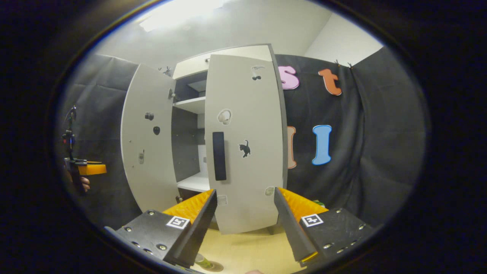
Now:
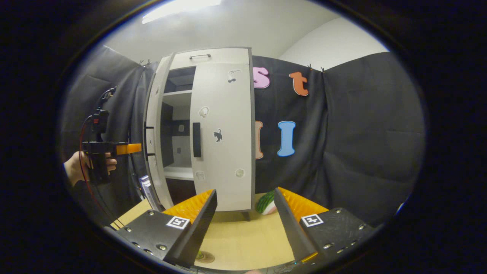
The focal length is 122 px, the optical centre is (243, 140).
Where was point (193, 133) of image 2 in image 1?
[213, 143]
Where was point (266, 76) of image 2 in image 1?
[294, 75]
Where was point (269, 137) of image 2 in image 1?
[304, 144]
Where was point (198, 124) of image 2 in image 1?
[220, 133]
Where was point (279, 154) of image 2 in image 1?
[313, 162]
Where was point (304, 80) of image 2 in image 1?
[335, 78]
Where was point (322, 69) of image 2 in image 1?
[349, 65]
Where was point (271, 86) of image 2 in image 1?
[301, 86]
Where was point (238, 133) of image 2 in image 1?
[267, 142]
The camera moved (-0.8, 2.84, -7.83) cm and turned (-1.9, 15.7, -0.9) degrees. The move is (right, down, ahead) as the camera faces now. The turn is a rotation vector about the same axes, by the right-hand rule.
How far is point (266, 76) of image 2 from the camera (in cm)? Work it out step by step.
In image 1: (294, 75)
Lens distortion: too large to triangulate
Estimated depth ≈ 82.1 cm
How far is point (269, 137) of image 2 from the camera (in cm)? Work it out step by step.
In image 1: (304, 144)
Lens distortion: too large to triangulate
Estimated depth ≈ 86.0 cm
